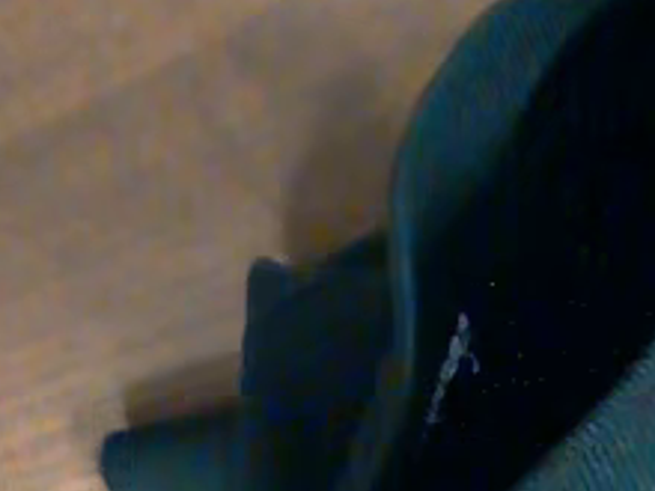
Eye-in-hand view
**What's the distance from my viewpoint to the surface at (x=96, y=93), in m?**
approx. 0.268 m

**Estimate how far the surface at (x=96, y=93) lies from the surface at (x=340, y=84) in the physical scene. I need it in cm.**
approx. 6.7 cm

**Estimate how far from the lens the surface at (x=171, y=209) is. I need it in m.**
approx. 0.267 m

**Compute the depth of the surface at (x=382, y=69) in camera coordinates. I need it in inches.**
approx. 10.0 in

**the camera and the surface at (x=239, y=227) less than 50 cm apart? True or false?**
true

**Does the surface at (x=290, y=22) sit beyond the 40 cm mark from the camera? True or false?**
false

